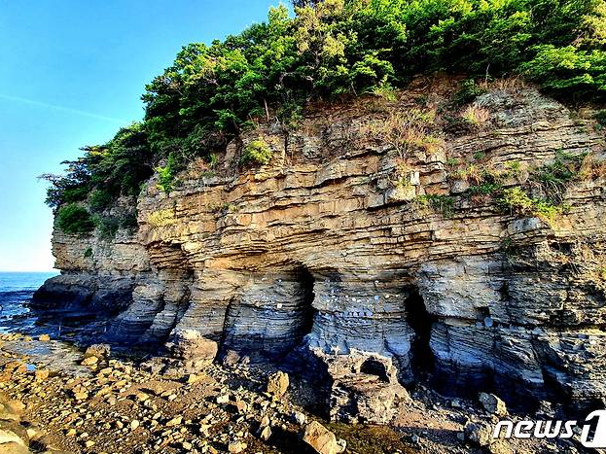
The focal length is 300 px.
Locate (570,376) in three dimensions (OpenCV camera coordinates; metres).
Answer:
(6.50, 3.64, 7.09)

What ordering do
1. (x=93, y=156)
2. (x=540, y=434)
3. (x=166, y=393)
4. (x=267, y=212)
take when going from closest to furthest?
(x=540, y=434) < (x=166, y=393) < (x=267, y=212) < (x=93, y=156)

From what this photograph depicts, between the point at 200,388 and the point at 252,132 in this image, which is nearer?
the point at 200,388

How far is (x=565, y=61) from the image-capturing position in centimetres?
935

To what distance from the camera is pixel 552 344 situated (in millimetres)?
7429

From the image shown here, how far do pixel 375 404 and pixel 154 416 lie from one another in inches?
245

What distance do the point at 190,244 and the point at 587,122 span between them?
48.7 feet

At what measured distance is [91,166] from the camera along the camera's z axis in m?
24.3

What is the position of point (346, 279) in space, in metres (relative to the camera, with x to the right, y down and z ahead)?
(1.59, 1.90, 10.68)

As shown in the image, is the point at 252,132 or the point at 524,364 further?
the point at 252,132

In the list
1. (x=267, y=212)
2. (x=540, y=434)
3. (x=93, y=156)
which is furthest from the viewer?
(x=93, y=156)

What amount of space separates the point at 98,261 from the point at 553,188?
26761 millimetres

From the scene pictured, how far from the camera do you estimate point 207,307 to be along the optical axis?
12792 millimetres

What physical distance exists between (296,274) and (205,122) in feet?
28.9

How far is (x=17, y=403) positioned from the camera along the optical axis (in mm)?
8907

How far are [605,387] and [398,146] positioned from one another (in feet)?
27.5

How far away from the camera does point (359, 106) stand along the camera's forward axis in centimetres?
1229

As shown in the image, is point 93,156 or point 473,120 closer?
point 473,120

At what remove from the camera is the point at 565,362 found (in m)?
7.17

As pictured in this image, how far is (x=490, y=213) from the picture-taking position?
349 inches

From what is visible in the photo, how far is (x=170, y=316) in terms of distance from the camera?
13974 mm

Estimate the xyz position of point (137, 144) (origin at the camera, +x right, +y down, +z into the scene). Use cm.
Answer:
(-1029, -515, 1851)

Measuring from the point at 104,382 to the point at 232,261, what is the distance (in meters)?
5.96
